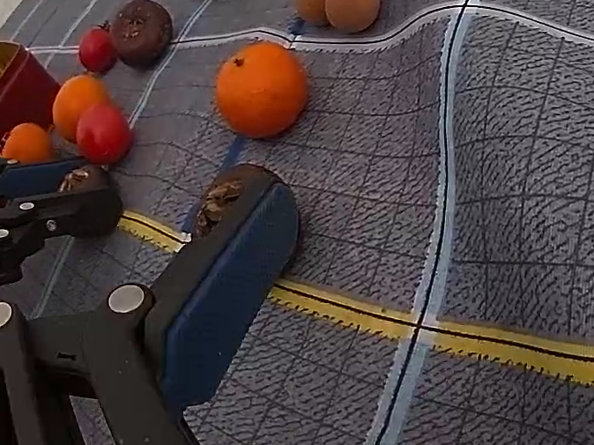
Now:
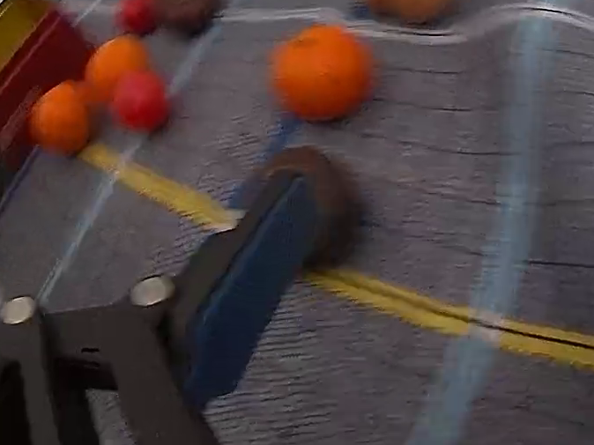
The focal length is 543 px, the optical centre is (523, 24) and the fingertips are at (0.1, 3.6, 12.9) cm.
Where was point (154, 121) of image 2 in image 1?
[116, 152]
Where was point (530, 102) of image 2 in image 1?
[458, 101]
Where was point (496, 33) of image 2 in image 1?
[426, 35]
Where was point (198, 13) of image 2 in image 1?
[152, 43]
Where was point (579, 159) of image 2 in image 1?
[506, 155]
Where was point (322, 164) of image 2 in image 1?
[261, 177]
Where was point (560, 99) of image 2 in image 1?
[487, 95]
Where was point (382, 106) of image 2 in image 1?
[321, 117]
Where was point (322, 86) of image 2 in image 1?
[261, 103]
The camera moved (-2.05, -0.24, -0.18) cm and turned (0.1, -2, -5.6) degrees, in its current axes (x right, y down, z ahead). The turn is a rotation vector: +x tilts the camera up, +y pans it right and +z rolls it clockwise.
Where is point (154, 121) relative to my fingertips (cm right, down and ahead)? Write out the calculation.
Same point in image 1: (116, 152)
Lens distortion: too large to triangulate
Depth by eye ≈ 21.6 cm
Right of the camera ≈ -17.9 cm
Down from the camera ≈ 4.7 cm
From the fingertips = (right, down, depth) - fingertips = (-17.9, 4.7, 21.6) - (0.1, 3.6, 12.9) = (-18.0, 1.1, 8.7) cm
Would closing now pinch that exact spot? no
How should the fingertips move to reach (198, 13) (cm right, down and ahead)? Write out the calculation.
Same point in image 1: (152, 43)
Lens distortion: too large to triangulate
Depth by eye ≈ 27.0 cm
Right of the camera ≈ -18.5 cm
Down from the camera ≈ -0.6 cm
From the fingertips = (right, down, depth) - fingertips = (-18.5, -0.6, 27.0) - (0.1, 3.6, 12.9) = (-18.6, -4.2, 14.1) cm
Would closing now pinch that exact spot? no
